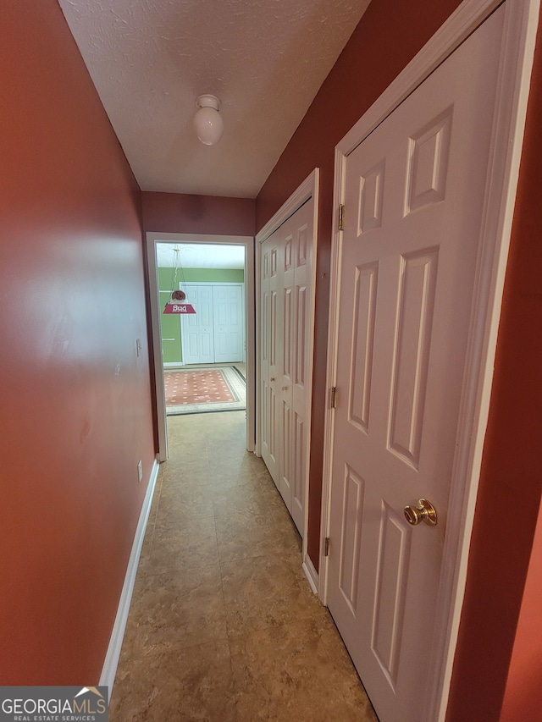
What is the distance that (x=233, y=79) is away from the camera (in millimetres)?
1319

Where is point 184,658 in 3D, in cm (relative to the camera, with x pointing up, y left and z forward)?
(-127, 37, 130)

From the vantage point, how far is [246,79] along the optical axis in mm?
1319

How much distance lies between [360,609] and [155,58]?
232 centimetres

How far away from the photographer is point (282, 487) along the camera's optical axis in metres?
2.37

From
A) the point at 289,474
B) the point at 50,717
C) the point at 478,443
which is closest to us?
the point at 478,443

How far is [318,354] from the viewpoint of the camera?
5.01 feet

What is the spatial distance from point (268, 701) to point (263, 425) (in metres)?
1.90

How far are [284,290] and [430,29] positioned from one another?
1.43 meters

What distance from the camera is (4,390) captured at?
664 mm

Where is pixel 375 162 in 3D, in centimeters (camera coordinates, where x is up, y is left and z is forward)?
(65, -34, 101)

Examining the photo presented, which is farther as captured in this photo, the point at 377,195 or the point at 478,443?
the point at 377,195

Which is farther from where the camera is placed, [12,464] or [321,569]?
[321,569]

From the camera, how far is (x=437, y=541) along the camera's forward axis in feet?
2.61

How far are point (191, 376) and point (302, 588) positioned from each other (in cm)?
525

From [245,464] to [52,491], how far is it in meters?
2.21

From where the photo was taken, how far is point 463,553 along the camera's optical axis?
2.29ft

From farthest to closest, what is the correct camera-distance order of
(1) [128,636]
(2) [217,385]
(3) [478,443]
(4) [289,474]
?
1. (2) [217,385]
2. (4) [289,474]
3. (1) [128,636]
4. (3) [478,443]

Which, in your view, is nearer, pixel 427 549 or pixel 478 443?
pixel 478 443

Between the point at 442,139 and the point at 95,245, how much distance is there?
4.28ft

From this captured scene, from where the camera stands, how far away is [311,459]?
1678mm

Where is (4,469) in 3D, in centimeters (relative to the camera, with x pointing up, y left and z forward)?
(-23, 57, 65)

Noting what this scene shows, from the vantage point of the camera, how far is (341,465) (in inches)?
51.8
